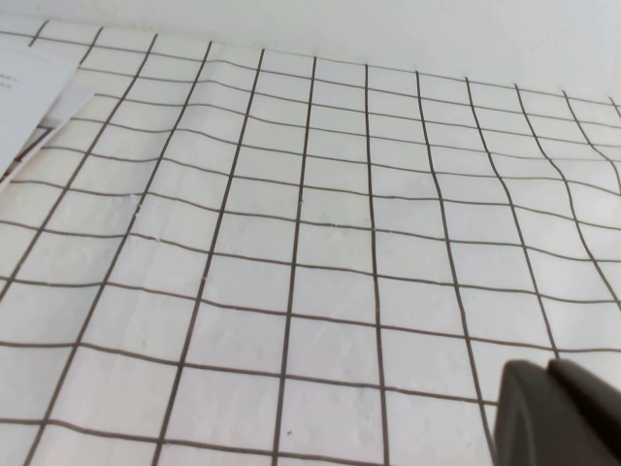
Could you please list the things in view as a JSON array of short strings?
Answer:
["white surface with a grid of dark lines", "white sheets at the left edge", "dark object in the bottom right corner", "plain pale background"]
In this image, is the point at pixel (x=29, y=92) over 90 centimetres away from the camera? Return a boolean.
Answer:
false
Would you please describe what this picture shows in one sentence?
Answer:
The picture shows a white, slightly rippled surface covered with a grid of dark lines, with white sheets at the left edge and a dark object in the bottom right corner.
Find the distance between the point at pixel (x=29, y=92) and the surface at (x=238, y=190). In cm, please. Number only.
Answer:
16.3
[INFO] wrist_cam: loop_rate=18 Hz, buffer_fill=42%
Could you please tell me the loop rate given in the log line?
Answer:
The loop rate is 18 Hz.
